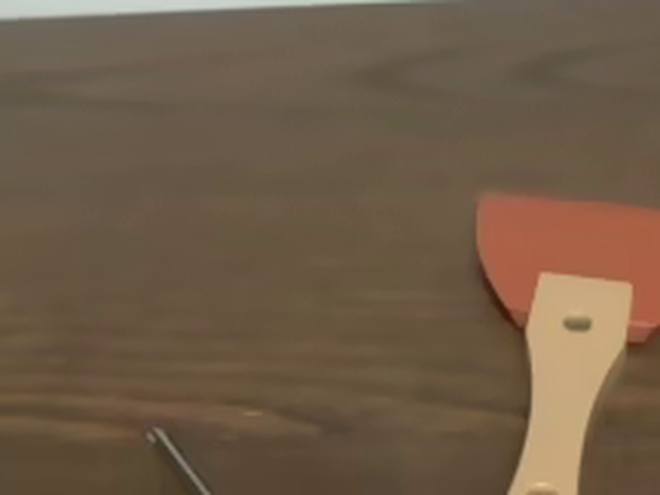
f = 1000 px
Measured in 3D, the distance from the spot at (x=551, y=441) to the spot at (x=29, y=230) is 25.6 centimetres.
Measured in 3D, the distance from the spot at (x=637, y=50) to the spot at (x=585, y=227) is 19.1 centimetres.
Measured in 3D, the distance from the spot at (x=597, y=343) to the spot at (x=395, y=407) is 7.0 centimetres.
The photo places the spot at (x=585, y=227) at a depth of 38.0 centimetres.
